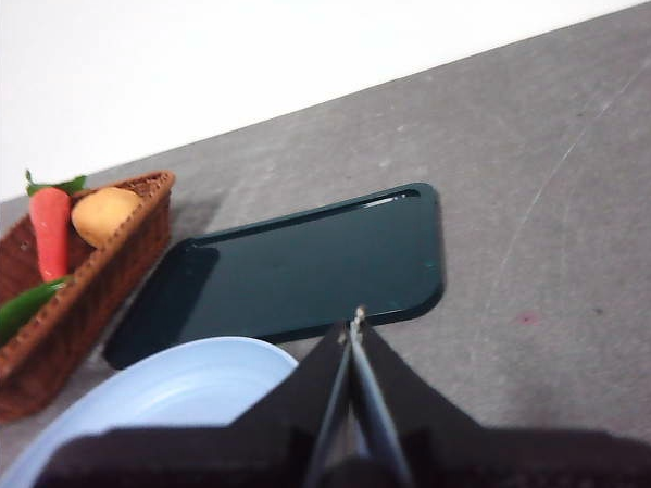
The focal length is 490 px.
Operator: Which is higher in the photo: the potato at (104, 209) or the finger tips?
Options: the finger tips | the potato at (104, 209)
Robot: the potato at (104, 209)
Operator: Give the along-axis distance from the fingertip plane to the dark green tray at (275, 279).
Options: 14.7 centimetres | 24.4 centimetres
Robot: 24.4 centimetres
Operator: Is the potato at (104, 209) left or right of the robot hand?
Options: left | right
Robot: left
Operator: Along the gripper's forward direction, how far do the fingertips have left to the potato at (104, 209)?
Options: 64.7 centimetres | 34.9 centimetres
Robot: 34.9 centimetres
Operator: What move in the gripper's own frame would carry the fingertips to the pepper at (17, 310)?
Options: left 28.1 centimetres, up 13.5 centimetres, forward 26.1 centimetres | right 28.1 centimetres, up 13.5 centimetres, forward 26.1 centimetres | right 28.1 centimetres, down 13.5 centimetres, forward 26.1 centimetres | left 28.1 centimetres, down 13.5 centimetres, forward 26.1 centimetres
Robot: left 28.1 centimetres, down 13.5 centimetres, forward 26.1 centimetres
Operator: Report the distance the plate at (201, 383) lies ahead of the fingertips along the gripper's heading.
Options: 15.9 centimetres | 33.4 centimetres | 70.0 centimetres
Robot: 15.9 centimetres
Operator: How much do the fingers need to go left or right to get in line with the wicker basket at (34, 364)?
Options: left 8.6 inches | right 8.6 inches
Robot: left 8.6 inches
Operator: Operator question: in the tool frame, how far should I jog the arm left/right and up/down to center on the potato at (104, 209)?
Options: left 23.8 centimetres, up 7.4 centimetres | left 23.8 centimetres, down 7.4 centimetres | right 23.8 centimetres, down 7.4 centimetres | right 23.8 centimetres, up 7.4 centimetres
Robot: left 23.8 centimetres, down 7.4 centimetres
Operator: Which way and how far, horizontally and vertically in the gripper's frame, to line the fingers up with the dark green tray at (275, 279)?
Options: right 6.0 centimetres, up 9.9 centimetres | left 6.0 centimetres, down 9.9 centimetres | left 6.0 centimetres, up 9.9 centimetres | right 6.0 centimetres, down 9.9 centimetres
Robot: left 6.0 centimetres, down 9.9 centimetres
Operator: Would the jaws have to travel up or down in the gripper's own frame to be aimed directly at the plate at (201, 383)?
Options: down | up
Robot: down
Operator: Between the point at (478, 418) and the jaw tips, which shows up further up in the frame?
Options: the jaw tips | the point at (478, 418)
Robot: the jaw tips
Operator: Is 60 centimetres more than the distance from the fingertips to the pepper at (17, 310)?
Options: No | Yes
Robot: Yes
